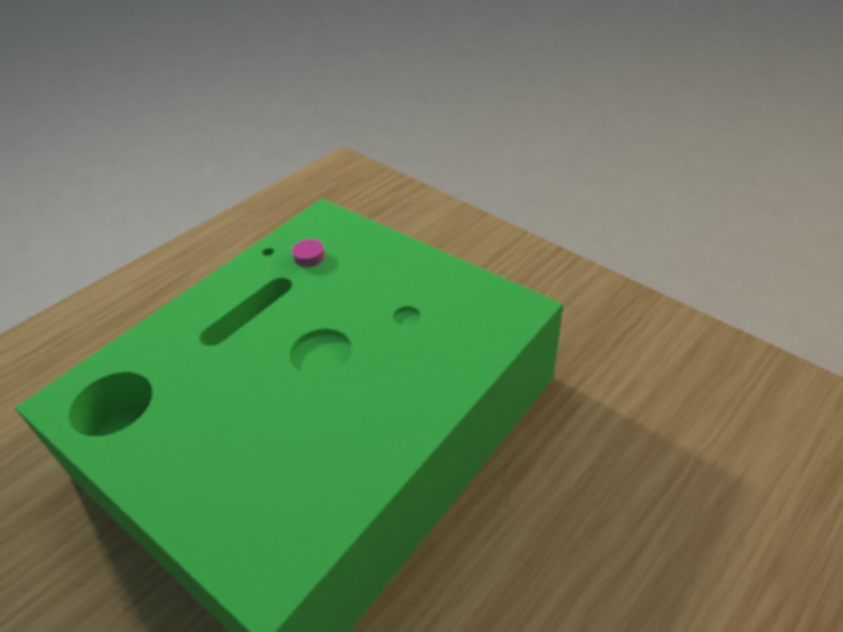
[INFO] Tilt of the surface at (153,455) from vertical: 90 deg
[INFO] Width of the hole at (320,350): 0.033 m
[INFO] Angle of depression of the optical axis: 44 deg
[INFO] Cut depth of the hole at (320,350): 0.005 m
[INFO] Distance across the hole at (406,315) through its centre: 0.015 m
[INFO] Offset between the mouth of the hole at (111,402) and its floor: 0.028 m
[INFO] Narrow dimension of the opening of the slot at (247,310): 0.016 m
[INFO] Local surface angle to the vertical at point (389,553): 0 deg
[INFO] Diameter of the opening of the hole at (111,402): 0.040 m
